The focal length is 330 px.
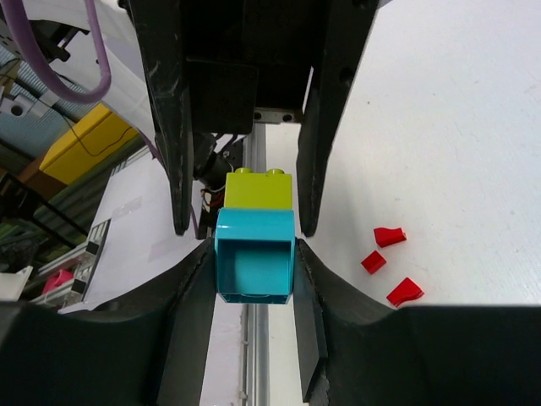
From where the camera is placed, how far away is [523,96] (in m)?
0.384

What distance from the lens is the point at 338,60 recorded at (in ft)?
0.496

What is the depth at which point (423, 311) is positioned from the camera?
1.34 inches

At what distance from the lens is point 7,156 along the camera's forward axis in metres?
3.814

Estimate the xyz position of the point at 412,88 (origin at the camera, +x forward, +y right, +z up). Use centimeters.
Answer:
(49.6, 21.4, 18.0)

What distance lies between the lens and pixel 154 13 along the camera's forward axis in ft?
0.433

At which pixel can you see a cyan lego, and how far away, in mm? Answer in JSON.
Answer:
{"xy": [254, 258], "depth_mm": 135}

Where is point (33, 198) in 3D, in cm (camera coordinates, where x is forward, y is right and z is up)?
(201.7, -146.2, 5.9)

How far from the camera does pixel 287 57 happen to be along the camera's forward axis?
17.2 centimetres

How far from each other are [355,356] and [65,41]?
501 millimetres

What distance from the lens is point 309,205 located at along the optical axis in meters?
0.167

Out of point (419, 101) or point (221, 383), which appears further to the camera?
point (419, 101)

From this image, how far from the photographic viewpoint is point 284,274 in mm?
135

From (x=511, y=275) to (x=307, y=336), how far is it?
0.307 m

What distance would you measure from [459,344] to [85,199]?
11.810 feet

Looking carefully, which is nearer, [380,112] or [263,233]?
[263,233]

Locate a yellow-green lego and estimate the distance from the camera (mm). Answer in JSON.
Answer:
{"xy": [259, 188], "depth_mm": 153}

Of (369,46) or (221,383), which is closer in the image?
(221,383)

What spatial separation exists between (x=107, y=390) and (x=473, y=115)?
47.8 centimetres
